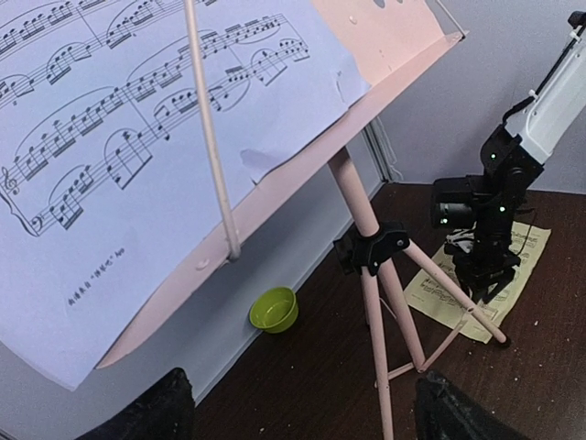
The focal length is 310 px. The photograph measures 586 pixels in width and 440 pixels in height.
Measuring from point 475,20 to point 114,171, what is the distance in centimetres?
74.0

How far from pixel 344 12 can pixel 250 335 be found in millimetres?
658

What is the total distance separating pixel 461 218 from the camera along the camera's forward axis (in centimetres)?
38.1

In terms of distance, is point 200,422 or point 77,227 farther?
point 200,422

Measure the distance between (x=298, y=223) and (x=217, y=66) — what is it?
2.124 feet

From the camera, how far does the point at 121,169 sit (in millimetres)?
89

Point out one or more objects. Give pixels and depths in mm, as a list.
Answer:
- pink music stand (350, 198): 252 mm
- pale-yellow page (530, 257): 478 mm

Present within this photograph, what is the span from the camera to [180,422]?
82mm

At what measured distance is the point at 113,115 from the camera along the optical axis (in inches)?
3.44

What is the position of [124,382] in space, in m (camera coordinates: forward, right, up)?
(0.497, -0.355, -0.307)

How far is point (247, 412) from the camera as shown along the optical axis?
1.694 feet

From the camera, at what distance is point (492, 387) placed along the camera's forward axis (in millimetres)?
355

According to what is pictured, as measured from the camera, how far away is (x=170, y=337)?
1.853 feet

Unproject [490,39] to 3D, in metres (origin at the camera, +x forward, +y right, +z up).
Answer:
(0.502, 0.416, 0.416)

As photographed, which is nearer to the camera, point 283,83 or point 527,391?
point 283,83

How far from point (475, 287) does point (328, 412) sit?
31.0 cm

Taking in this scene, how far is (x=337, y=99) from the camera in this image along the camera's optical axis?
0.151 m

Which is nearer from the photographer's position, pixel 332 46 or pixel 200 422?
pixel 332 46
